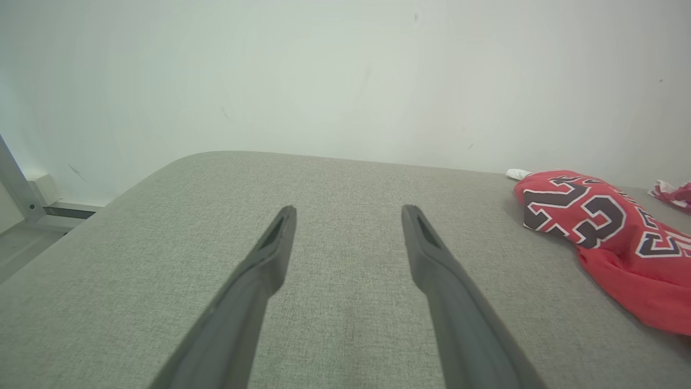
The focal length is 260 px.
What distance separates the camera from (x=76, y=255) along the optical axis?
24.3cm

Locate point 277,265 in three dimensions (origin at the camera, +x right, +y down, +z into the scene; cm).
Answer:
(-2.1, 1.9, 8.2)

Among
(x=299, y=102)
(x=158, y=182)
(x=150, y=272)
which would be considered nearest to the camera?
(x=150, y=272)

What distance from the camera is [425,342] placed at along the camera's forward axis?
19.2 cm

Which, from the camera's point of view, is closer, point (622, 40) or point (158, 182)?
point (158, 182)

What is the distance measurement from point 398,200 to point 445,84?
0.37m

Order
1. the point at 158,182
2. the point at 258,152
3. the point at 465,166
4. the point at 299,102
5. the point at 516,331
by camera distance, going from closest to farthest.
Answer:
the point at 516,331
the point at 158,182
the point at 258,152
the point at 299,102
the point at 465,166

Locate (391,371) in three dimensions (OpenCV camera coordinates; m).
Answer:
(0.031, 0.114, 0.176)

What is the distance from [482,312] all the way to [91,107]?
0.87m

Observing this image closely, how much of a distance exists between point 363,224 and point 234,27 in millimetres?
508

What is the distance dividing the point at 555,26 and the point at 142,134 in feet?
3.12

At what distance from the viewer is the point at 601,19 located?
1.603 feet

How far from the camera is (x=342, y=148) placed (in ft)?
2.09

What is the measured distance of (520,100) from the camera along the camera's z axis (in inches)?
22.53

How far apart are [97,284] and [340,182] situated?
279mm

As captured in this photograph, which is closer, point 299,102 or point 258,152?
point 258,152

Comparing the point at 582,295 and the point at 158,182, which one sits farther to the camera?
the point at 158,182

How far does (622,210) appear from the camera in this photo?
0.24 metres

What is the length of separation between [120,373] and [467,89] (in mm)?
686

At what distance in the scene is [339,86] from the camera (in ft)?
1.87

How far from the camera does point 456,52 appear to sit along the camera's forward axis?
532 millimetres

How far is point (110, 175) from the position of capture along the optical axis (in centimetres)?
67.7

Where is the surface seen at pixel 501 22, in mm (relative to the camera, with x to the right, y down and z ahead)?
(312, -366, 504)
